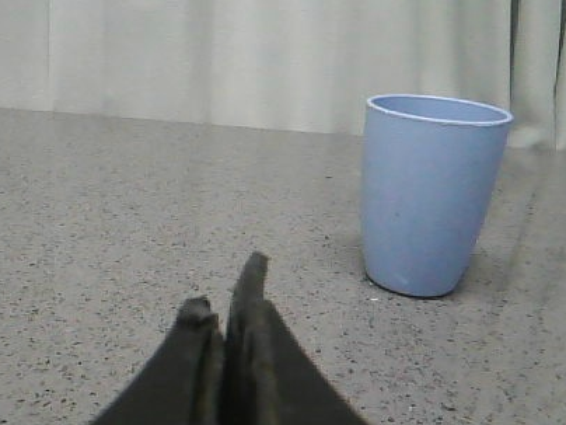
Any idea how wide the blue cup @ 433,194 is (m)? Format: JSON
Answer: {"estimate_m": 0.07}
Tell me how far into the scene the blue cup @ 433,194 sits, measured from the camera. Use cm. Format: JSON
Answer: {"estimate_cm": 36}
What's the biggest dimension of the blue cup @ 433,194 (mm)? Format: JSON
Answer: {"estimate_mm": 122}
